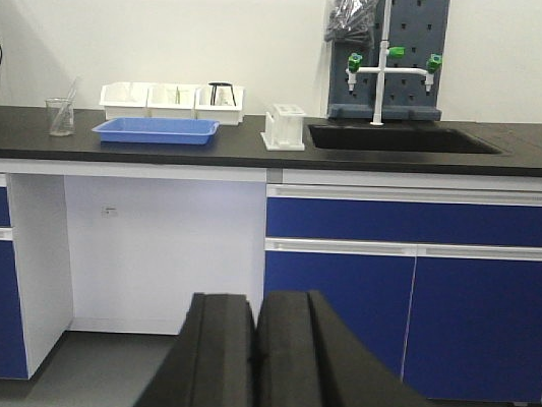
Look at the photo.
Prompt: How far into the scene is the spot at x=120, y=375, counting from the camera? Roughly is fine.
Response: 1.60 meters

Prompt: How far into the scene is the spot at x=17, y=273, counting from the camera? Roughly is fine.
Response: 1.35 meters

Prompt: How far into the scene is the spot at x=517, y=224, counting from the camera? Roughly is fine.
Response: 1.28 meters

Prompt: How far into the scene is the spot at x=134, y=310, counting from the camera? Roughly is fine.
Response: 1.77 meters

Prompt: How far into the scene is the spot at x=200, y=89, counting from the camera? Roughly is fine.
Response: 1.69 meters

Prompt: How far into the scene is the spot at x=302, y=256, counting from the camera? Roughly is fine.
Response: 1.31 meters

